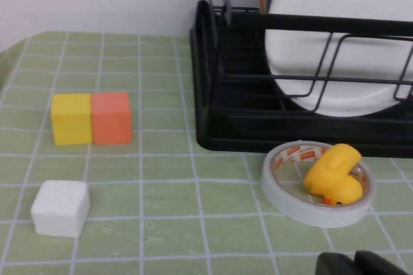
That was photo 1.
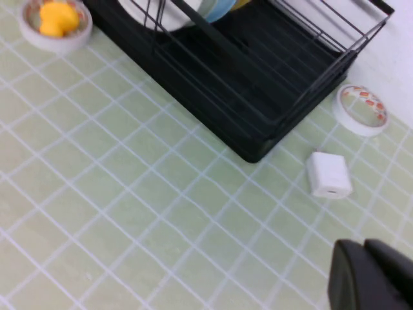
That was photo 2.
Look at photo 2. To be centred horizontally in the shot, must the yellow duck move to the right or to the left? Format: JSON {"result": "right"}
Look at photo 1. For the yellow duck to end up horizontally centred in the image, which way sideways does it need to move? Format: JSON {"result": "left"}
